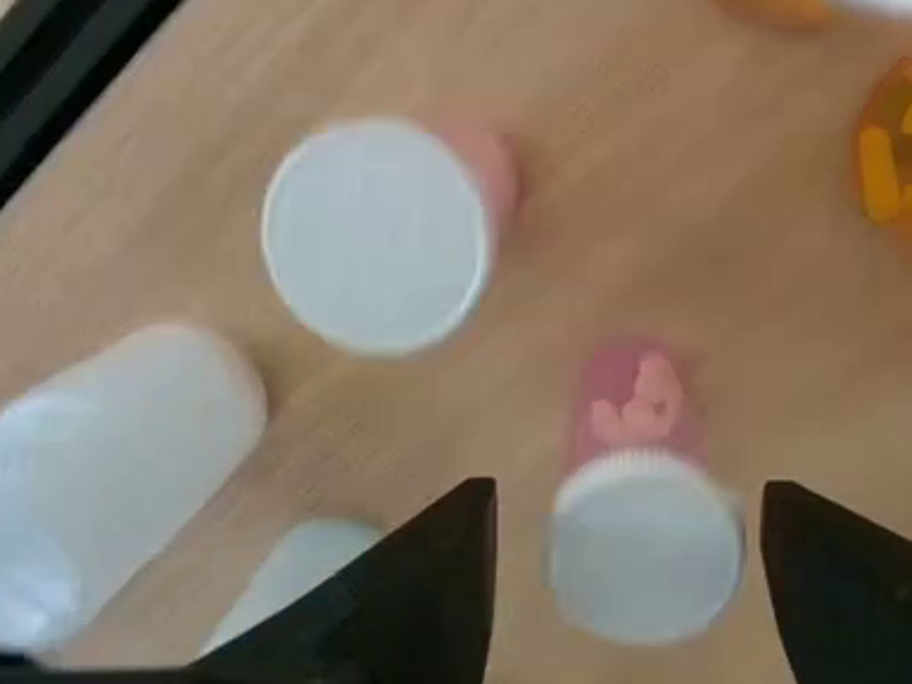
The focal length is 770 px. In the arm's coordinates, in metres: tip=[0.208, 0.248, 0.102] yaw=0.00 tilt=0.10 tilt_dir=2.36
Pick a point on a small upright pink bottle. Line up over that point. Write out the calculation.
Small upright pink bottle: at (642, 514)
Spot straight below the gripper: (633, 512)
Gap right in the picture ~ 0.001 m
Gap up in the picture ~ 0.003 m
Picture right, in the arm's axes = (cos(yaw), sin(yaw)) = (cos(0.00), sin(0.00)) = (1.000, 0.000)
Picture up, in the arm's axes = (-sin(yaw), cos(yaw)) = (0.000, 1.000)
Move = gap right * picture right + gap up * picture up = 0.001 * (1.000, 0.000) + 0.003 * (0.000, 1.000) = (0.001, 0.003) m
Goal = tip + move = (0.208, 0.248) + (0.001, 0.003) = (0.209, 0.251) m
Length of the move = sqrt(0.001**2 + 0.003**2) = 0.003 m
Lined up before moving (within 0.02 m)? 0.003 < 0.02, so yes
